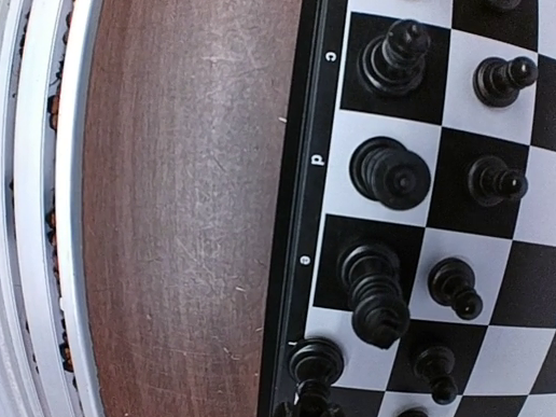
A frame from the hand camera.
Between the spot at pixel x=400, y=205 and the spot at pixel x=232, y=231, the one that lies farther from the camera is the spot at pixel x=232, y=231.
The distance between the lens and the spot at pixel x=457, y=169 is 0.10 m.
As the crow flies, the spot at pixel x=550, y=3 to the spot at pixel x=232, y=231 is 0.14 m.
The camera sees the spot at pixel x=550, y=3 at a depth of 0.09 m.
